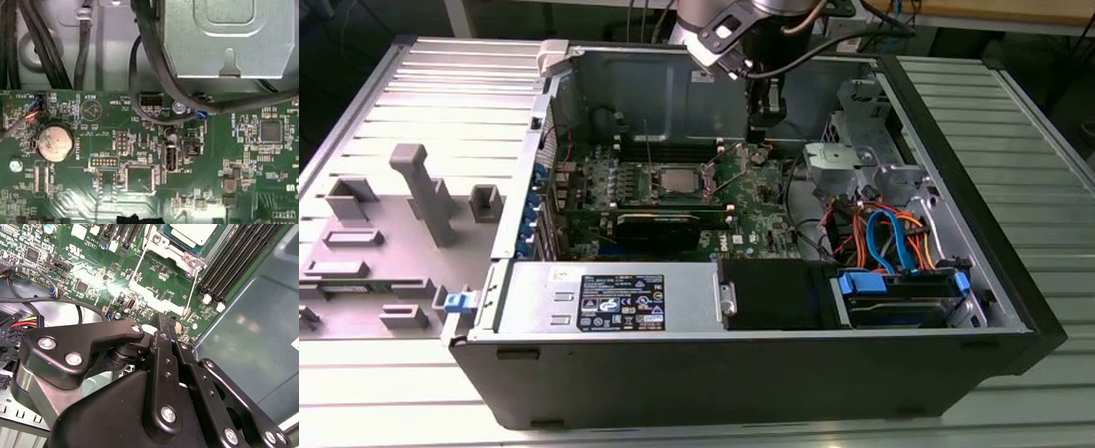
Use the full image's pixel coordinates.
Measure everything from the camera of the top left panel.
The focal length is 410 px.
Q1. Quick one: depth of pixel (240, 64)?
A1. about 0.155 m

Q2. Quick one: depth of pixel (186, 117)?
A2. about 0.236 m

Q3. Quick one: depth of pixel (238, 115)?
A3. about 0.240 m

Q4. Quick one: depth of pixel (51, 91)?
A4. about 0.232 m

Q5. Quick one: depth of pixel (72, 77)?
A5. about 0.248 m

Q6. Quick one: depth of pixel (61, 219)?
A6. about 0.240 m

